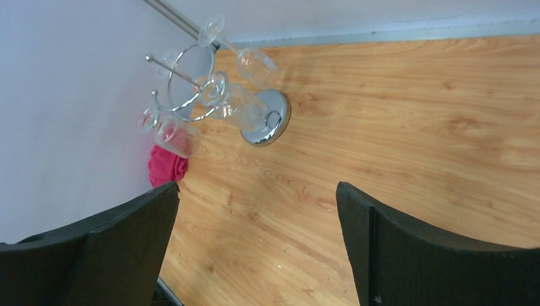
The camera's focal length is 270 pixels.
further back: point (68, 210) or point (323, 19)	point (68, 210)
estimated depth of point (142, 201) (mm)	110
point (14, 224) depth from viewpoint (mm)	685
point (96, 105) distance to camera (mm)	754
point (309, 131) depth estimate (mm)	591
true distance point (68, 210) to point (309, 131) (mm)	705
